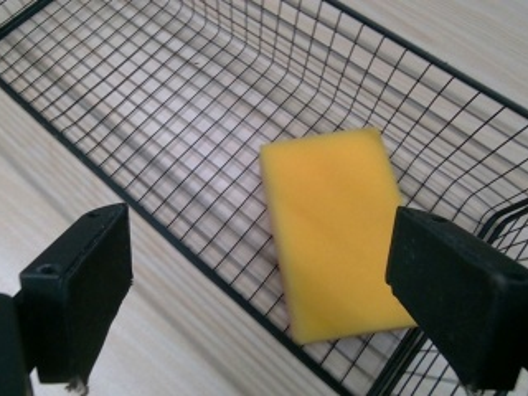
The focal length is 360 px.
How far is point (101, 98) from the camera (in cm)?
26.1
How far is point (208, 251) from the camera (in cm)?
21.8
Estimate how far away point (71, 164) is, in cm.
24.3
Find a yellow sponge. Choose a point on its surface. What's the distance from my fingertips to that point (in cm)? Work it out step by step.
Where the fingertips would meet: pixel (252, 218), depth ≈ 11.2 cm
Yellow sponge: pixel (330, 185), depth ≈ 19.3 cm
Forward = object depth - fingertip depth = 19.3 - 11.2 = 8.1 cm
Right of the fingertips ≈ 4.9 cm
Down from the fingertips ≈ -1.3 cm
Total distance = √(forward² + right² + down²) = √(8.1² + 4.9² + (-1.3)²) = 9.6 cm
